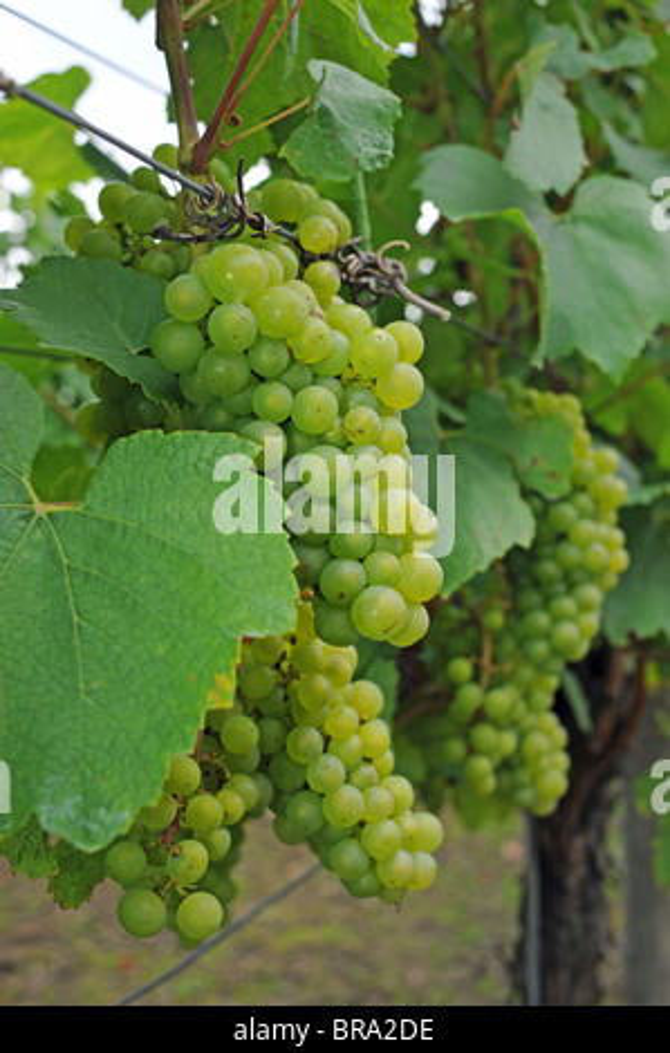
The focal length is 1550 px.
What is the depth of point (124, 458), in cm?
44.4
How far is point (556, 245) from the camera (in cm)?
65.1
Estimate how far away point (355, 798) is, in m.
0.48
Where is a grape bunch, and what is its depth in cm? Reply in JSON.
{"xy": [520, 641], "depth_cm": 68.8}
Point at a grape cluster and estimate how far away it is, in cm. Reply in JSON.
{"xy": [312, 413], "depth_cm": 44.8}
